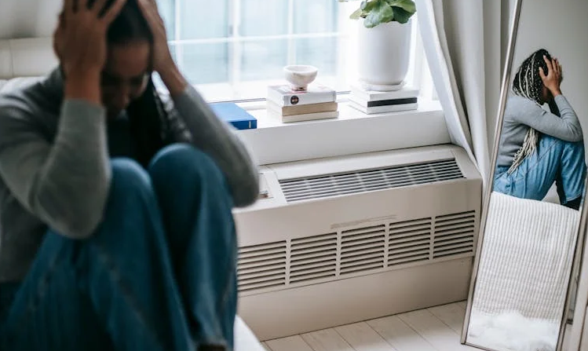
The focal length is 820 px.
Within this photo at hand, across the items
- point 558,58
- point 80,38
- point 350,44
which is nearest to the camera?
point 80,38

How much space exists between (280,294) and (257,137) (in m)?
0.49

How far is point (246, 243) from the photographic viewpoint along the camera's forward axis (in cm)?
241

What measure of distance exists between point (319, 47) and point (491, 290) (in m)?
1.05

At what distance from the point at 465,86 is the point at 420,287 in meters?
0.69

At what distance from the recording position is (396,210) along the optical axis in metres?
2.61

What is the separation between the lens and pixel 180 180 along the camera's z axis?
1184 millimetres

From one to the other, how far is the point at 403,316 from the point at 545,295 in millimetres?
502

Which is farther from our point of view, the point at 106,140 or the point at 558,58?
the point at 558,58

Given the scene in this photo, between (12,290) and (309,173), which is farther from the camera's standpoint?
(309,173)

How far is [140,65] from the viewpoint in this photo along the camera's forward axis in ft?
3.90

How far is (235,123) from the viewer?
2386 millimetres

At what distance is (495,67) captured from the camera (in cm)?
264

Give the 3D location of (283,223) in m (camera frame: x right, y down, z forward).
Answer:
(-0.03, 0.14, 2.44)

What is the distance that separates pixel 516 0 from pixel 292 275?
3.51 feet

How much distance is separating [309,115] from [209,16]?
0.49 m

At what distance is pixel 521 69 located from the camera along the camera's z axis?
2367 millimetres

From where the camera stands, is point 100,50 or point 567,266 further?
point 567,266

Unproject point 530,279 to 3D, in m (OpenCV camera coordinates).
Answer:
(0.71, 0.31, 2.47)

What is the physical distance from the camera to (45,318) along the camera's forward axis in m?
1.22

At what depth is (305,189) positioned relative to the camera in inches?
98.7

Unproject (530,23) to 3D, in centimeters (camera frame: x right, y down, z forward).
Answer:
(68, -44, 234)

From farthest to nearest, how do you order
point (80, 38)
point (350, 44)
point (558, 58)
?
point (350, 44)
point (558, 58)
point (80, 38)
